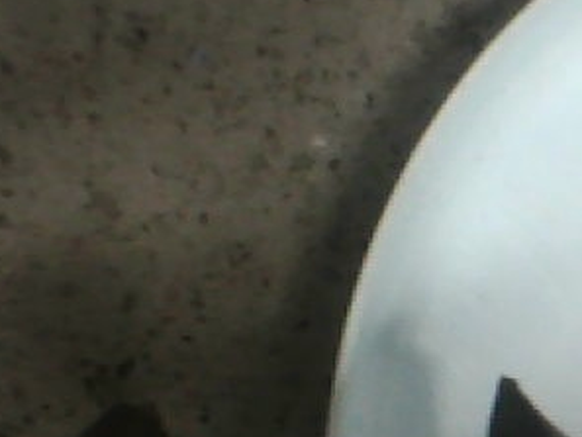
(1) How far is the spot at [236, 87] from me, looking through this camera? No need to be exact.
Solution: 14 centimeters, roughly.
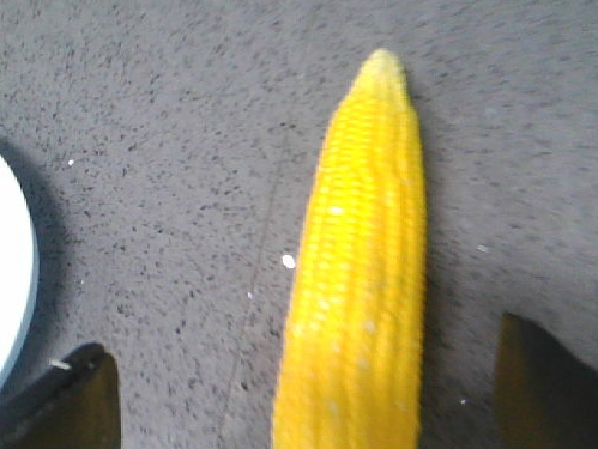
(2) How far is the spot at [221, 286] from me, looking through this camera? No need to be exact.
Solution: 26 centimeters, roughly.
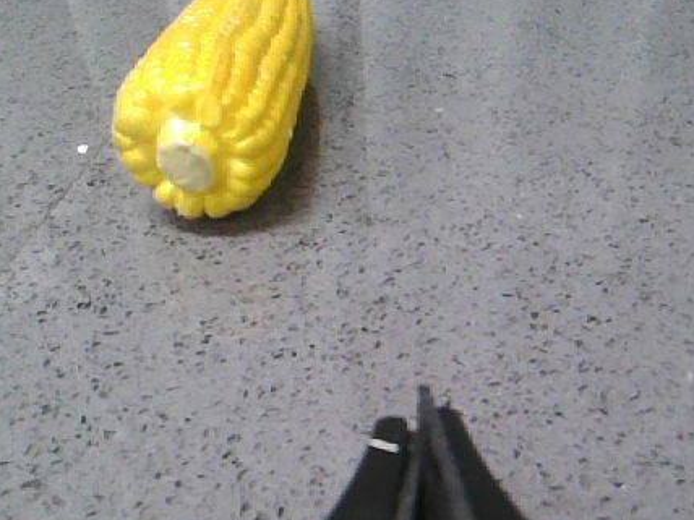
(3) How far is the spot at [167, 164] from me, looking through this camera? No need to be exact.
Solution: 23 centimeters, roughly.
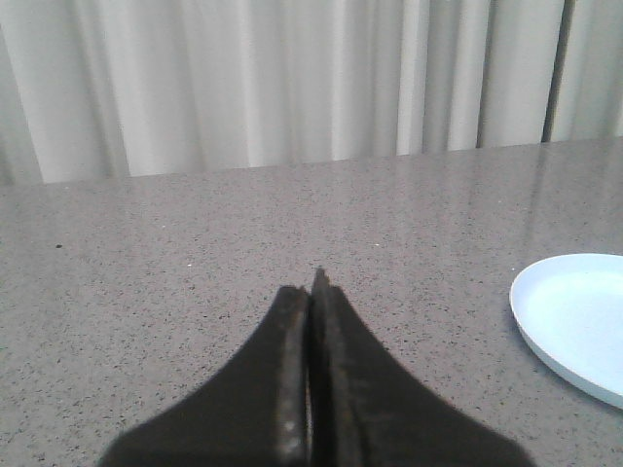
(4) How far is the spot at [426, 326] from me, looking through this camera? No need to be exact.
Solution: 39 centimeters, roughly.
